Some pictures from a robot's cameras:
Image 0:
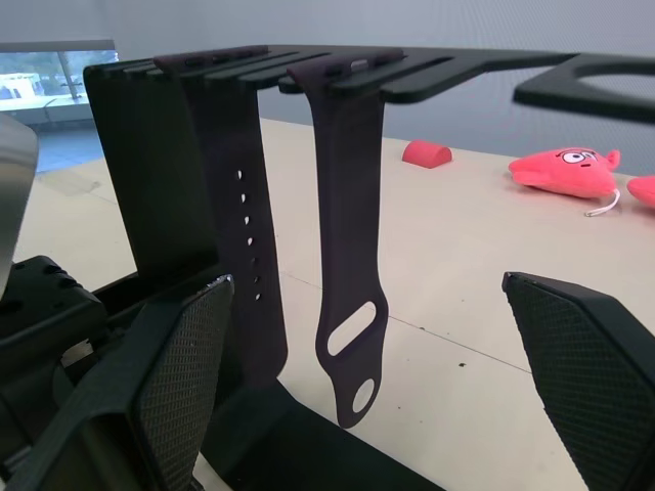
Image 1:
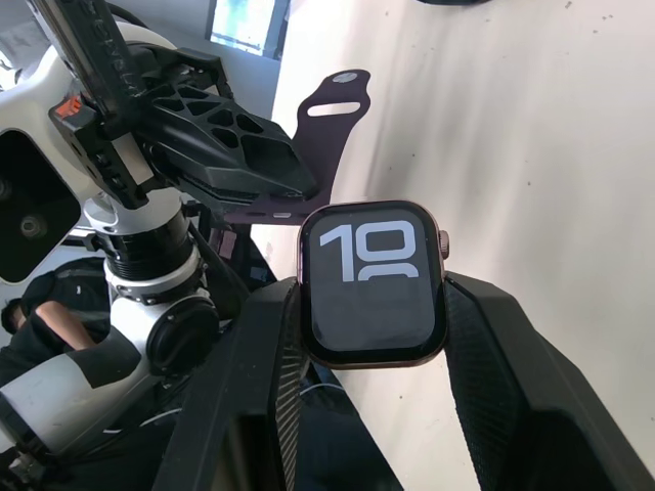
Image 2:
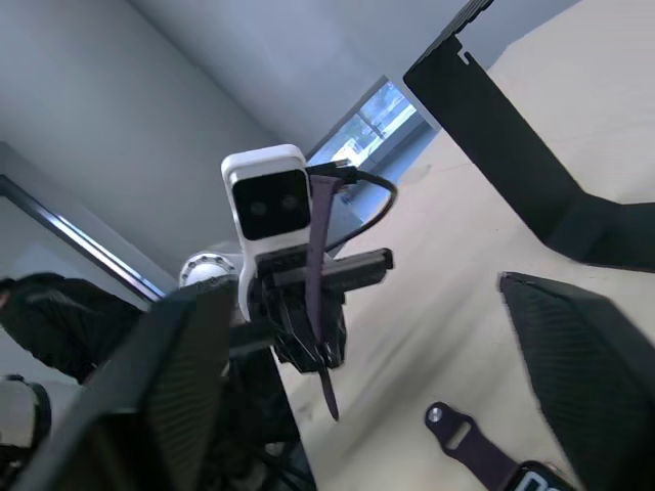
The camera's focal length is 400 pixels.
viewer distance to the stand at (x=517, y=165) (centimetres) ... 26.0
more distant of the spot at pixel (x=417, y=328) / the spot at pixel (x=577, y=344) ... spot at pixel (x=417, y=328)
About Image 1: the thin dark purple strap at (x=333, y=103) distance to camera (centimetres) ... 15.3
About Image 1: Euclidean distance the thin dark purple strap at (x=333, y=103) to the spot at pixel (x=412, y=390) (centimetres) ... 14.8
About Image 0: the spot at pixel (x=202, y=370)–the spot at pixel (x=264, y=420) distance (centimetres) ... 13.9
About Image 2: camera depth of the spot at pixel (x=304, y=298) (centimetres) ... 21.0
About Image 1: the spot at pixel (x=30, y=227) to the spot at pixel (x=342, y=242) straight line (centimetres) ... 10.8
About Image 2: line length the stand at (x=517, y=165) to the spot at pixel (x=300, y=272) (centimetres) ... 15.9
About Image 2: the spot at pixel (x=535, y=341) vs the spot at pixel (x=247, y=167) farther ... spot at pixel (x=247, y=167)
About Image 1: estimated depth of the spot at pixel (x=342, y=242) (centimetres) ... 9.9
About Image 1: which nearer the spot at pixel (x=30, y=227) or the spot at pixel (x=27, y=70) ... spot at pixel (x=30, y=227)
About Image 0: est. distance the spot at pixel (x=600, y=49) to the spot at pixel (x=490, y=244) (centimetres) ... 39.2
